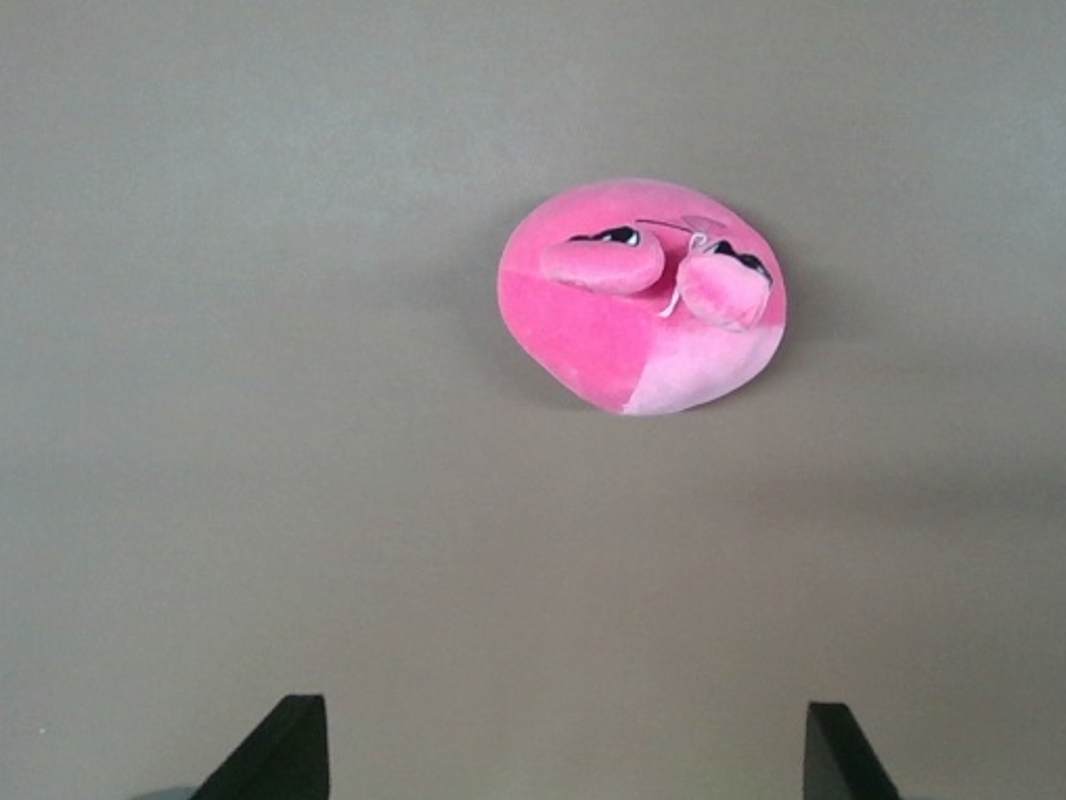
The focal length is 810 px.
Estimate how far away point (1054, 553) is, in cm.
60.3
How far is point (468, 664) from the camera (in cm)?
66.9
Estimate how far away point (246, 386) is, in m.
0.628
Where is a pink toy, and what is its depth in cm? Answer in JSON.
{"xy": [641, 292], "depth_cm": 43.7}
